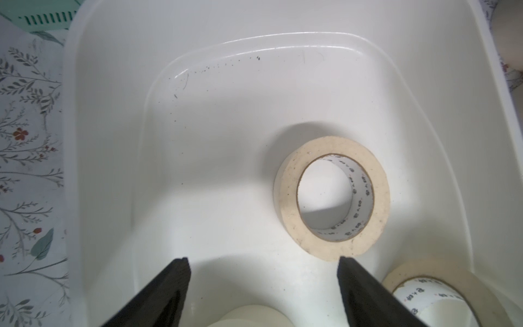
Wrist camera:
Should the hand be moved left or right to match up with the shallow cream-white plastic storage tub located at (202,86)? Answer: left
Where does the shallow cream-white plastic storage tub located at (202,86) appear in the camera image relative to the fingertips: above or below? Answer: above
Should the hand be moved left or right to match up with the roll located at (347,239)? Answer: right
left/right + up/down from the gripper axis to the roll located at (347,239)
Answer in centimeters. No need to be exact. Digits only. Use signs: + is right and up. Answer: 8, -5
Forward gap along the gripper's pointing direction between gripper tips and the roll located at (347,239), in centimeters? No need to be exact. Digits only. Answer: 6
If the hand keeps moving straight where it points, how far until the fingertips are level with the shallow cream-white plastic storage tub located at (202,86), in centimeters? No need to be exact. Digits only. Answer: 17
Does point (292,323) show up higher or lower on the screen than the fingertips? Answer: lower
